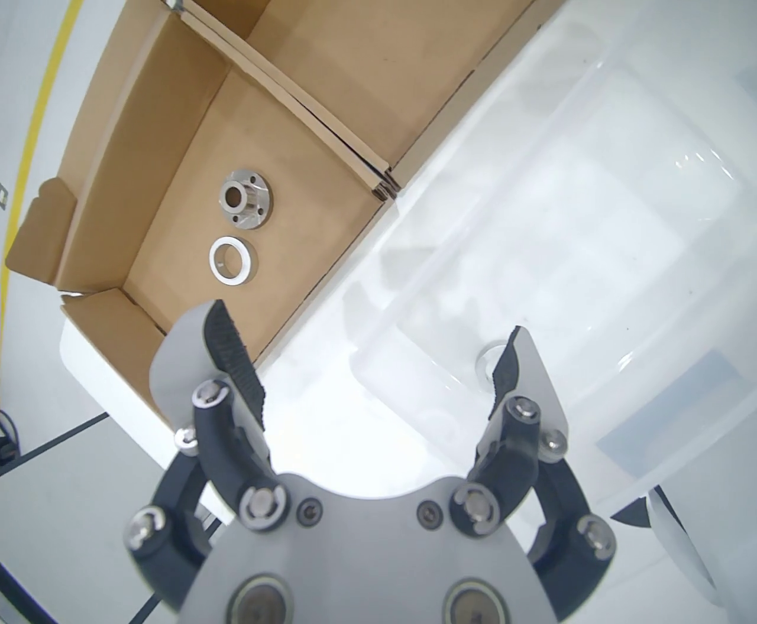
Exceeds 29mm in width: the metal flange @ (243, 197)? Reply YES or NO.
YES
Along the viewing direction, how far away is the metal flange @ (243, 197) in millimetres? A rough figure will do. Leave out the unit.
253
